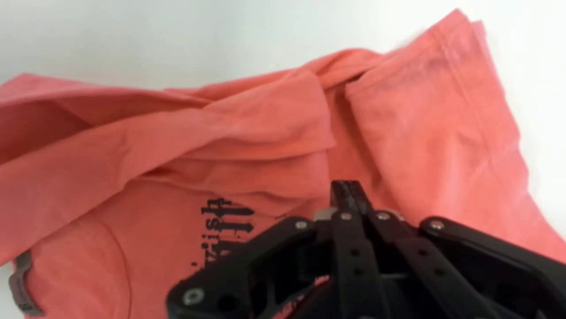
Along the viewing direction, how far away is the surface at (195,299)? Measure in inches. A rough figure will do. Roughly 3 in.
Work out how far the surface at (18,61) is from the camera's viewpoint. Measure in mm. I'd say 234 mm.
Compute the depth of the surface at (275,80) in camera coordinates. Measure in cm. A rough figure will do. Its depth is about 21 cm.
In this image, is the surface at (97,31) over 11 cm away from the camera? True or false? true
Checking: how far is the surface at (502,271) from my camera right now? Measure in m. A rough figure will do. The camera is 0.10 m from the surface at (502,271).
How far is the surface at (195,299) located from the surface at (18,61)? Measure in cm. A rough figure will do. About 25 cm.
